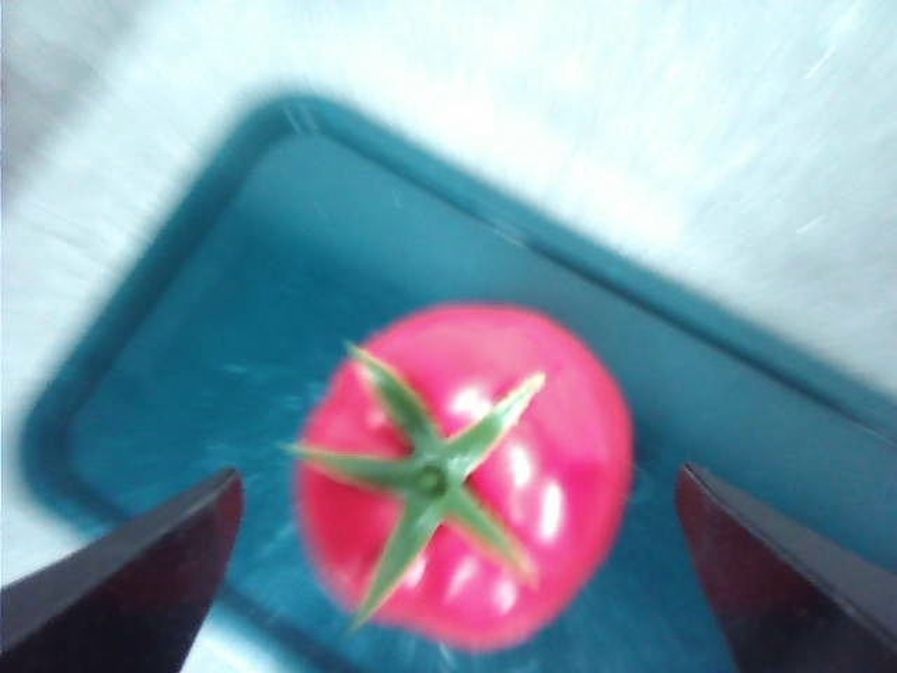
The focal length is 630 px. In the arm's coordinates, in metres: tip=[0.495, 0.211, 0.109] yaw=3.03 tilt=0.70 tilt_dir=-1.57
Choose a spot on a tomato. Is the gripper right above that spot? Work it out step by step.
Tomato: at (463, 476)
Where the gripper would land: (464, 486)
Offset right in the picture ≈ 0.000 m
Offset up in the picture ≈ 0.002 m
Picture right, in the arm's axes = (cos(yaw), sin(yaw)) = (cos(3.03), sin(3.03)) = (-0.994, 0.111)
Picture up, in the arm's axes = (-sin(yaw), cos(yaw)) = (-0.111, -0.994)
Move = offset right * picture right + offset up * picture up = 0.000 * (-0.994, 0.111) + 0.002 * (-0.111, -0.994) = (0.000, -0.002) m
New position = tip + move = (0.495, 0.211) + (0.000, -0.002) = (0.495, 0.209) m
Length of the move = sqrt(0.000^2 + (-0.002)^2) = 0.002 m
Lined up (within 0.02 m)? 0.002 < 0.02, so yes
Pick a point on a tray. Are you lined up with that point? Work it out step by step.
Tray: at (212, 323)
Where the gripper would land: (464, 486)
Offset right in the picture ≈ -0.085 m
Offset up in the picture ≈ 0.055 m
Picture right, in the arm's axes = (cos(yaw), sin(yaw)) = (cos(3.03), sin(3.03)) = (-0.994, 0.111)
Picture up, in the arm's axes = (-sin(yaw), cos(yaw)) = (-0.111, -0.994)
Move = offset right * picture right + offset up * picture up = -0.085 * (-0.994, 0.111) + 0.055 * (-0.111, -0.994) = (0.078, -0.064) m
New position = tip + move = (0.495, 0.211) + (0.078, -0.064) = (0.573, 0.147) m
Length of the move = sqrt(0.078^2 + (-0.064)^2) = 0.101 m
Lined up (within 0.02 m)? 0.101 >= 0.02, so no
